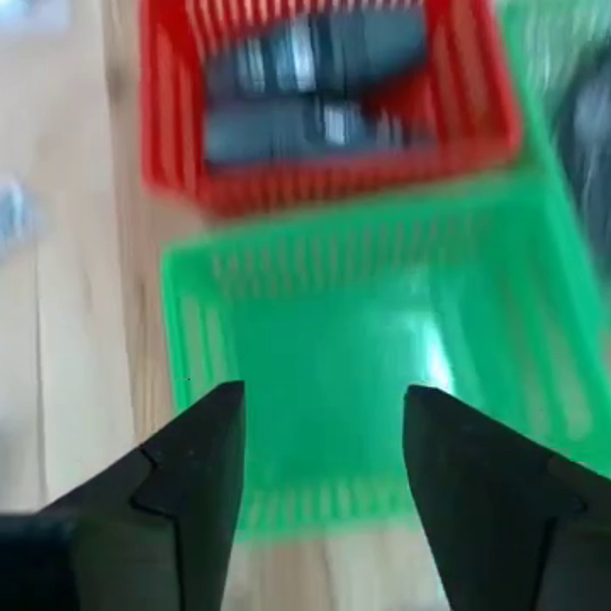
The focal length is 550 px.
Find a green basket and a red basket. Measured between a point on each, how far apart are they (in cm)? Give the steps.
Green basket: at (379, 296), depth ≈ 25.9 cm
Red basket: at (454, 100), depth ≈ 26.2 cm
Difference across the image ≈ 10.0 cm
Depth difference = 26.2 - 25.9 = 0.3 cm
Distance = √(difference across the image² + depth difference²) = √(10.0² + 0.3²) = 10.0 cm
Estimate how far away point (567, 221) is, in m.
0.20
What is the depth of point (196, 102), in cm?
28.6
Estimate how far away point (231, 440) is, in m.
0.09
